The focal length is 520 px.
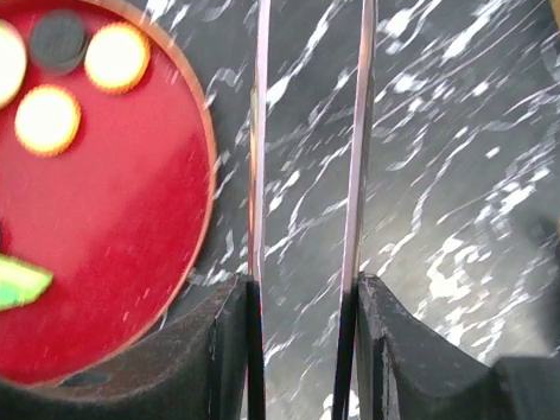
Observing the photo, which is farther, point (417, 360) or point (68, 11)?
point (68, 11)

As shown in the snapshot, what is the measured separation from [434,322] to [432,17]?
22.7 cm

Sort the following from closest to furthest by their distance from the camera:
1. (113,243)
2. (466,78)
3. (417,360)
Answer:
(417,360), (466,78), (113,243)

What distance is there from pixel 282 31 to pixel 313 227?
15.5 cm

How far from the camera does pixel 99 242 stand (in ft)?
1.312

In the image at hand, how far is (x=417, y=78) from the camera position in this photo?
0.378 meters

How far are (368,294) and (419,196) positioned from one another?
0.856 feet

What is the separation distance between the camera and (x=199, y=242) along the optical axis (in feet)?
1.182

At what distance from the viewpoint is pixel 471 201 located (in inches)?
14.10

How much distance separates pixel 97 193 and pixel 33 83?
107 millimetres

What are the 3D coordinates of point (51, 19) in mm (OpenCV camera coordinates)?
(-177, -148, 421)

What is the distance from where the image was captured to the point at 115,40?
1.340ft

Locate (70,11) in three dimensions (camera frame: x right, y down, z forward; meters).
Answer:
(-0.163, -0.156, 0.423)

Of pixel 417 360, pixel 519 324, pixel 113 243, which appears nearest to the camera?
pixel 417 360

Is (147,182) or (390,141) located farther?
(147,182)

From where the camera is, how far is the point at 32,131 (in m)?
0.409

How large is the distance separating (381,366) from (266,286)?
0.292m

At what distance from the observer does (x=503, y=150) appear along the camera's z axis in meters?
0.359

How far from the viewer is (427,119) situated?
37.3 centimetres

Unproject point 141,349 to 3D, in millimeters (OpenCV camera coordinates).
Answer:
(-24, 24, 91)

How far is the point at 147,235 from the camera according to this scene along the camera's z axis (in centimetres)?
39.4

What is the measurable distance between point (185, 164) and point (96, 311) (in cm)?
12.7
